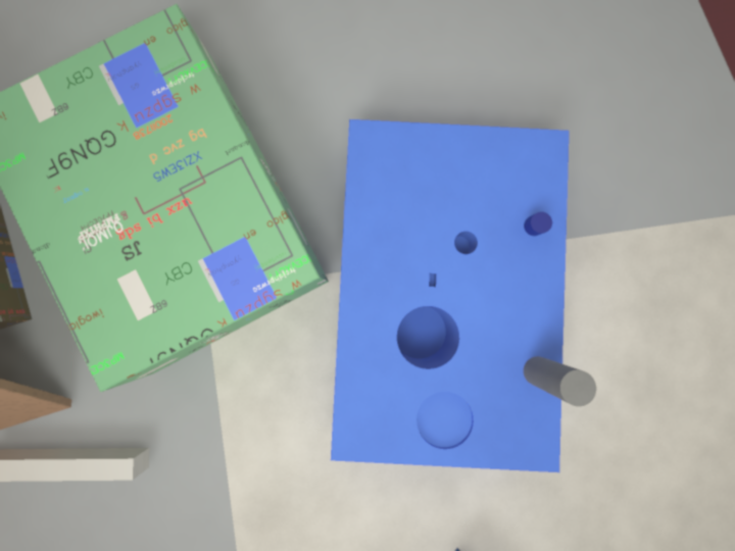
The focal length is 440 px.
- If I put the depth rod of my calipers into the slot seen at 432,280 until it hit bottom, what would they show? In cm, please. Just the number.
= 0.9
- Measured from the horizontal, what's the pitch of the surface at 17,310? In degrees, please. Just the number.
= 90
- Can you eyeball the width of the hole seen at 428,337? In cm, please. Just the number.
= 3.9
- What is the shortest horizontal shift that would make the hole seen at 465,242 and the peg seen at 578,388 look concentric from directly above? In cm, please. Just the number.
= 8.9
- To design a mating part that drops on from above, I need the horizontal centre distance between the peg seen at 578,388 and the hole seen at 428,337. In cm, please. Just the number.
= 7.0
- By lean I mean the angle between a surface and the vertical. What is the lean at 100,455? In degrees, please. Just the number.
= 2
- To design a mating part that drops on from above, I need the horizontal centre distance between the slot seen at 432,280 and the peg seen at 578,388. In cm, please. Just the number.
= 8.4
